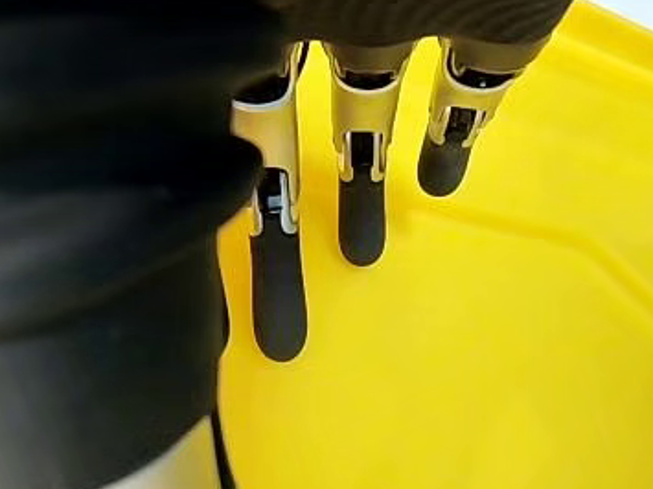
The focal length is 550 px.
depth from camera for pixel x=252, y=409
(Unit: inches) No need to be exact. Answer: Pixel x=252, y=409 sits 7 in from the camera.
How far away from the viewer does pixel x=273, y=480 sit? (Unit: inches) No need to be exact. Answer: From where the picture was taken, pixel x=273, y=480 is about 7 in away.
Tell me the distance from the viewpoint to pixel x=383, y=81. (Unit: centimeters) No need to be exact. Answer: Pixel x=383, y=81 lies at roughly 13 cm from the camera.
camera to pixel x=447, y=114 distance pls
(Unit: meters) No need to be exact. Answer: Pixel x=447, y=114 lies at roughly 0.14 m from the camera.
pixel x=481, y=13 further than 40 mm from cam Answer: Yes
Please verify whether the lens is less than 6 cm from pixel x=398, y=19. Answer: No
